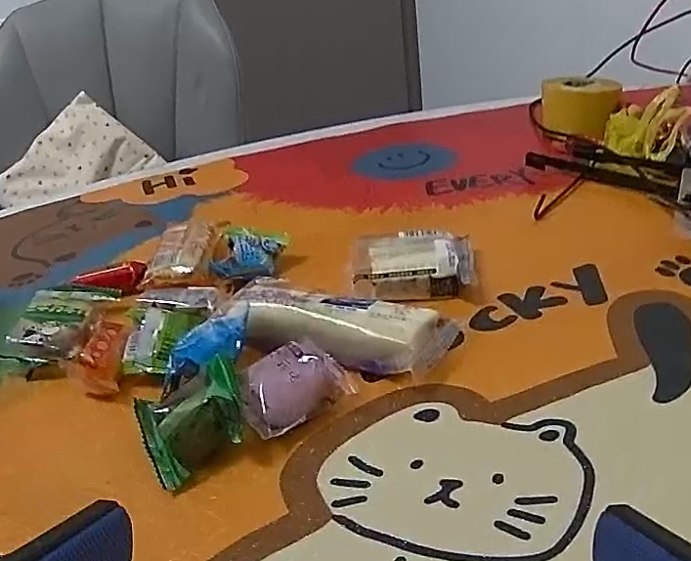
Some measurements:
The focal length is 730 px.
Which one is deeper in the image, the spot at pixel x=89, y=140 or the spot at pixel x=350, y=21?
A: the spot at pixel x=350, y=21 B: the spot at pixel x=89, y=140
Answer: A
How far away from the viewer does the spot at pixel x=566, y=527 sit?
A: 13.4 cm B: 27.5 cm
Answer: B
Is the spot at pixel x=73, y=384 less than 20 cm from the camera?
A: No B: Yes
Answer: A
what is distance of the spot at pixel x=41, y=54 to the camera
A: 198.6 cm B: 64.5 cm C: 113.2 cm
Answer: C
So how far is the spot at pixel x=89, y=140 from the spot at pixel x=73, y=384?
A: 50.3 cm B: 83.4 cm C: 138.3 cm
Answer: B
how much further is the spot at pixel x=344, y=38 than the spot at pixel x=163, y=442 from the cam
A: 81.0 cm B: 177.9 cm C: 390.7 cm
Answer: B
Kindly provide the distance between the spot at pixel x=163, y=442 and the spot at pixel x=566, y=527.
A: 5.9 cm B: 10.4 cm C: 18.0 cm
Answer: C
Please determine how far apart the spot at pixel x=41, y=54 and the spot at pixel x=350, y=21 are.
A: 211.0 cm B: 114.7 cm
Answer: B
